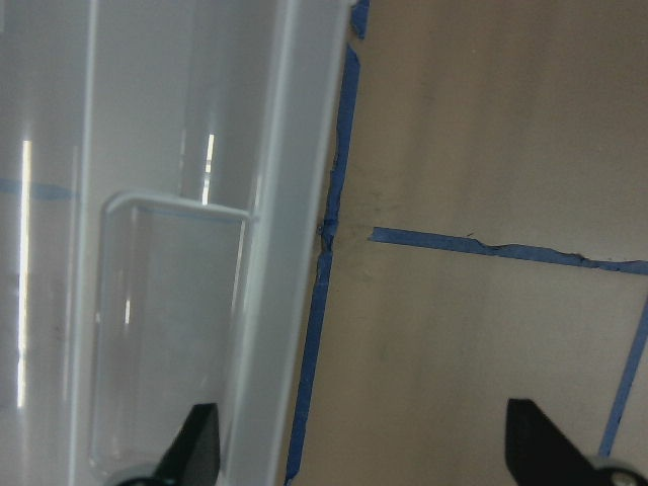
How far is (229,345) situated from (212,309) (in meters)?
0.029

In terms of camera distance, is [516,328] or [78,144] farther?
[516,328]

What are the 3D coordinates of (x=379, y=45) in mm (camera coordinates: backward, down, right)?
(-287, -119, 30)

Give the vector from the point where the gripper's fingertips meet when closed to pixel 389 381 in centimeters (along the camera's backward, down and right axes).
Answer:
(-17.9, 4.2, 3.2)

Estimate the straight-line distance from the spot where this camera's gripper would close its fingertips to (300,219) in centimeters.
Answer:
16.9

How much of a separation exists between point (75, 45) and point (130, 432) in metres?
0.264

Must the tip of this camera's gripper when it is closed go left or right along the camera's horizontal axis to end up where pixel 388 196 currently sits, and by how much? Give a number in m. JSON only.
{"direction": "right", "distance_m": 0.027}

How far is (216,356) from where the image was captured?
0.328m

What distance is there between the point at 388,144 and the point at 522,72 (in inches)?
3.74

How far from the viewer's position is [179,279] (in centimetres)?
31.4

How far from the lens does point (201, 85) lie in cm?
28.7

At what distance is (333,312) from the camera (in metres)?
0.325

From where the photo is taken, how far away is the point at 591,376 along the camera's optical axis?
1.133ft

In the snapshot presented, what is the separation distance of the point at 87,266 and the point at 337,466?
230 mm

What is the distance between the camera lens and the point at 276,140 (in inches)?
11.67

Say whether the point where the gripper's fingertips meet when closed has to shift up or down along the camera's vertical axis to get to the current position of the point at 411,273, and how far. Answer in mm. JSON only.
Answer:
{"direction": "up", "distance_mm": 37}

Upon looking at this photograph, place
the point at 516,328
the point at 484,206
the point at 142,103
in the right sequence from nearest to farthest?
1. the point at 142,103
2. the point at 484,206
3. the point at 516,328

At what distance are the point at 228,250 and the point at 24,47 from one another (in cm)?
17.2

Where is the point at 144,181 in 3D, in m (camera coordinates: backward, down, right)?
(-0.299, -0.037, -0.119)

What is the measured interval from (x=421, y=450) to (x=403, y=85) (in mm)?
263

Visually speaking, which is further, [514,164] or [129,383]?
[129,383]

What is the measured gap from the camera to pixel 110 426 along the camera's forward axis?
33.7 cm

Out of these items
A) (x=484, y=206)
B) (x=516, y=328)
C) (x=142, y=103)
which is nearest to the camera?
(x=142, y=103)

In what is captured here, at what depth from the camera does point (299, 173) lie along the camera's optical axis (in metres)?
0.302

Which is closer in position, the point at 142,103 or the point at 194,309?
the point at 142,103

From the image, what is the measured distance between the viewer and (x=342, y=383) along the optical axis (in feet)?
1.107

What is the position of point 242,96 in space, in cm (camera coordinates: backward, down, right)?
(-29.0, -8.9, -5.4)
